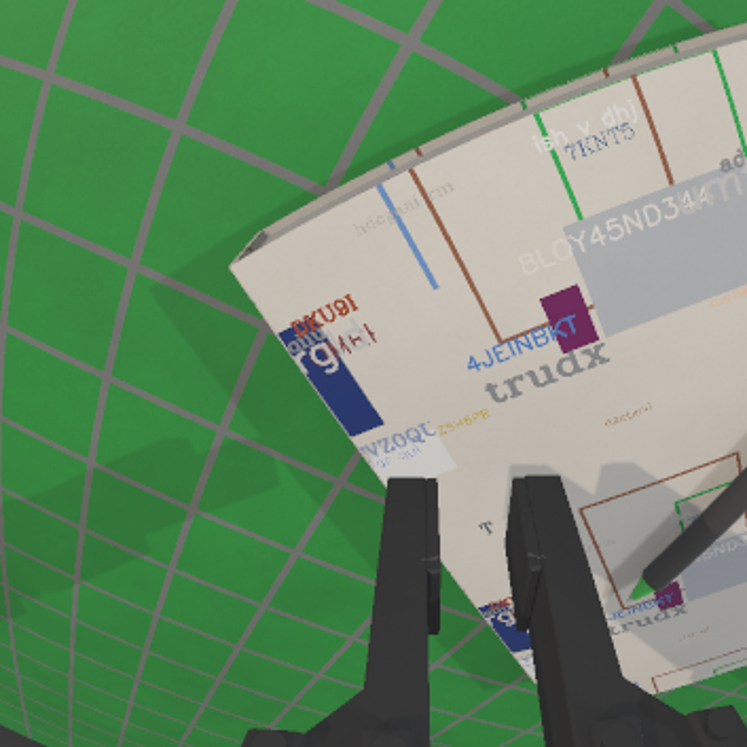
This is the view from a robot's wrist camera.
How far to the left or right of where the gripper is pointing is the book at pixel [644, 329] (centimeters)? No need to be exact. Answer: Should be 4 centimeters right.
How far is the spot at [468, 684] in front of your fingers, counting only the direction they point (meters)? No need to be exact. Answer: About 0.05 meters, forward only.
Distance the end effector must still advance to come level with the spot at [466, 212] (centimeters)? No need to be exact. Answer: 3 centimeters in the pointing direction.
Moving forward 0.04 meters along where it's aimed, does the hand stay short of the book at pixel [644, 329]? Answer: Nope.
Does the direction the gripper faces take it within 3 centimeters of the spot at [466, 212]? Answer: Nope.
